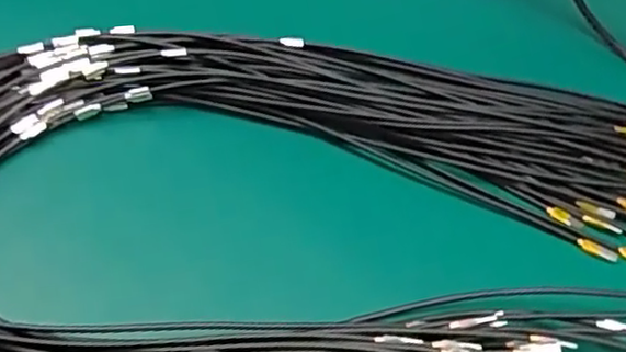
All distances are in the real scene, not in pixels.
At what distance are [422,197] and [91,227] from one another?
0.704ft

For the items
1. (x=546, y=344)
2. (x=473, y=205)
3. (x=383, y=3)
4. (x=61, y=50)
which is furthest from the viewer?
(x=383, y=3)

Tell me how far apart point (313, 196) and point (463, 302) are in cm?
12.6

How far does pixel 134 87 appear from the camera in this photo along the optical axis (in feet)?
1.67

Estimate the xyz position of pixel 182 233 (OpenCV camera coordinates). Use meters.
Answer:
(-0.085, 0.037, 0.487)

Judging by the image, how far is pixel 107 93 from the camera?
0.51m

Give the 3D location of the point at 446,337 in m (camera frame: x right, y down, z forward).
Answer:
(0.071, 0.084, 0.392)

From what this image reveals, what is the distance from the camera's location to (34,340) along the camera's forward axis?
0.39 metres

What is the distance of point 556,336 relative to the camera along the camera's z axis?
0.40 meters

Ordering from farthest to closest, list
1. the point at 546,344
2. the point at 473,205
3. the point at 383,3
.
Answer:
the point at 383,3
the point at 473,205
the point at 546,344

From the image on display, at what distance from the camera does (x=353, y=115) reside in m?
0.49

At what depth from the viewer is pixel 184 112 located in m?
0.52

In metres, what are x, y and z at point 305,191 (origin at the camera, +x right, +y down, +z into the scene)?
(-0.005, 0.010, 0.494)

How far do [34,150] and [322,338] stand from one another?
9.30 inches

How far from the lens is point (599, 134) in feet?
1.60

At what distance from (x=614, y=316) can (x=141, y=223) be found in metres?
0.29

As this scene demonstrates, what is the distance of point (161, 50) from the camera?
527 mm

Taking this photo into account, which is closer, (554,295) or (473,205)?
(554,295)

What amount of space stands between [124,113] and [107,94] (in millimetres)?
17

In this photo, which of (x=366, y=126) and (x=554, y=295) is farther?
(x=366, y=126)

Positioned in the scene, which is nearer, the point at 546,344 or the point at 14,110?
the point at 546,344

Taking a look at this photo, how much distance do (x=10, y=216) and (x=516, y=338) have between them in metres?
0.31

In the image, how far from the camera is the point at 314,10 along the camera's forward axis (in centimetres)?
74.1
